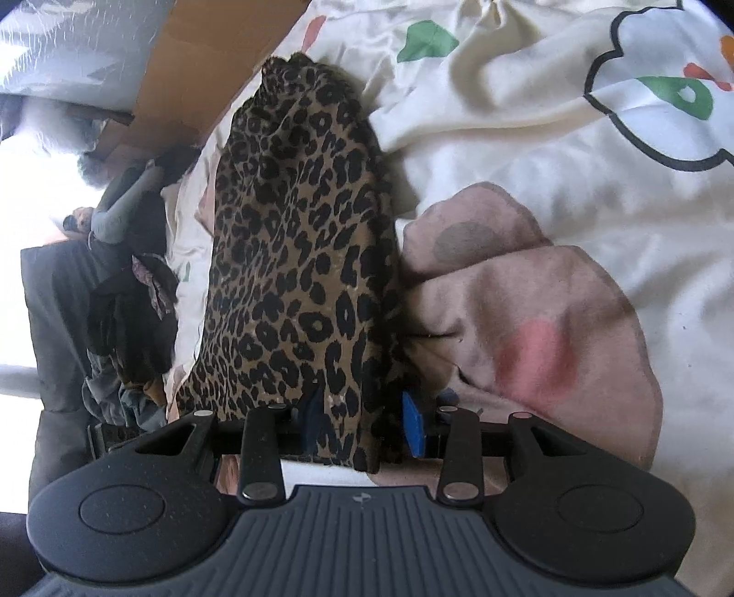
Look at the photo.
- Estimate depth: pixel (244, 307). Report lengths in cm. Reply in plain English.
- The depth is 29.0 cm.
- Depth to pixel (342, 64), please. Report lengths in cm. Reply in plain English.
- 26.0 cm, roughly.
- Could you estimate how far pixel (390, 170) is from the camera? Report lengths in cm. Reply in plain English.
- Estimated at 20.4 cm.
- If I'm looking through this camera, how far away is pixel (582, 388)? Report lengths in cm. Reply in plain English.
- Looks like 10.7 cm.
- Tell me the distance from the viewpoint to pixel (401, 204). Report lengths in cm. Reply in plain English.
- Close to 19.8 cm.
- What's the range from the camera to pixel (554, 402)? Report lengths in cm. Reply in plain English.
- 11.5 cm or so.
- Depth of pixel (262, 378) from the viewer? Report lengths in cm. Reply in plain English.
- Roughly 26.1 cm from the viewpoint.
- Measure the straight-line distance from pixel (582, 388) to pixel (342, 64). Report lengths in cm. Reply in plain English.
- The distance is about 32.3 cm.
